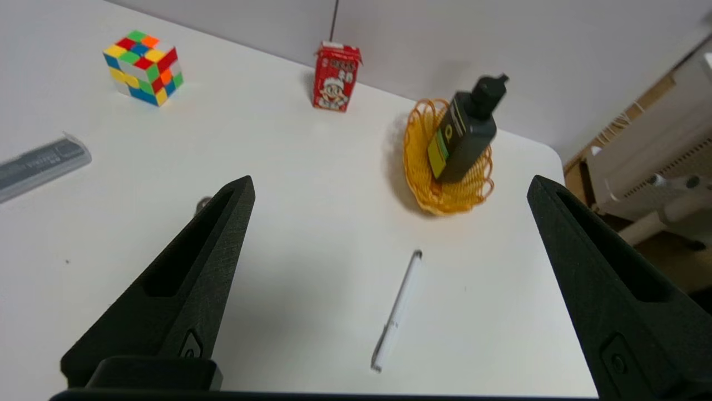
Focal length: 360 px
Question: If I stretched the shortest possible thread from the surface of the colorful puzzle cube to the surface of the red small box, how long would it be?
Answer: 169 millimetres

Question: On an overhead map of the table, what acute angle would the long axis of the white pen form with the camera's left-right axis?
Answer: 66 deg

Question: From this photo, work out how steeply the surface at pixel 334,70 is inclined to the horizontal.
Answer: 89 deg

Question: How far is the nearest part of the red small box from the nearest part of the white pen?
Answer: 226 millimetres

